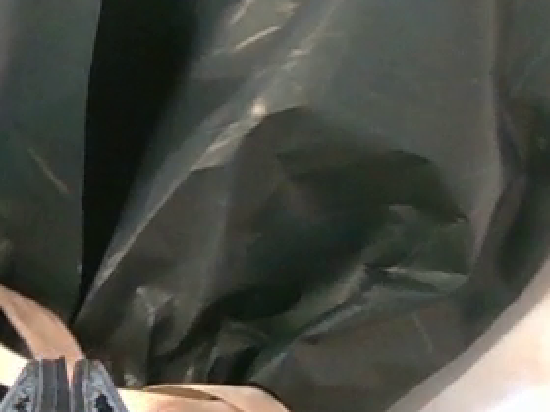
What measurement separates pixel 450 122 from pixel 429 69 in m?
0.012

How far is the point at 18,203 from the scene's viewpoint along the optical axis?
0.180 m

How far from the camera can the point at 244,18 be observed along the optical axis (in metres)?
0.188

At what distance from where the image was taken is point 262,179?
7.15 inches

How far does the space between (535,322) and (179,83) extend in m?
0.102

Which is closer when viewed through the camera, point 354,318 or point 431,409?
point 354,318

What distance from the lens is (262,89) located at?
0.179 metres

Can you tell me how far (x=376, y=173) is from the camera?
18.5 cm

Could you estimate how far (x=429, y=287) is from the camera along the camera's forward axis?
0.193 meters

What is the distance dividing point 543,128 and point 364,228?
45mm

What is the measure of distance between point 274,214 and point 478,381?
68 mm

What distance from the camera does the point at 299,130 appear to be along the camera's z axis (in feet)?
0.584

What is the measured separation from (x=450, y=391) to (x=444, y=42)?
85 mm

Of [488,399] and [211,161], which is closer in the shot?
[211,161]

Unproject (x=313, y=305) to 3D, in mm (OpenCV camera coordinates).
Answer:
(8, 23, 200)

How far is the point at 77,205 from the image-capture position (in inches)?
6.98

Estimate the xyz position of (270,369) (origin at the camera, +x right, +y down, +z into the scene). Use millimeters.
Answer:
(-2, 36, 191)

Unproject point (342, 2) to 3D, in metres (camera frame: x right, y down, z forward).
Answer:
(0.012, -0.040, 0.179)

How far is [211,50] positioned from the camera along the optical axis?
190mm

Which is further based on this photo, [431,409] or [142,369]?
[431,409]

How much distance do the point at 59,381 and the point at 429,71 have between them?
97 millimetres
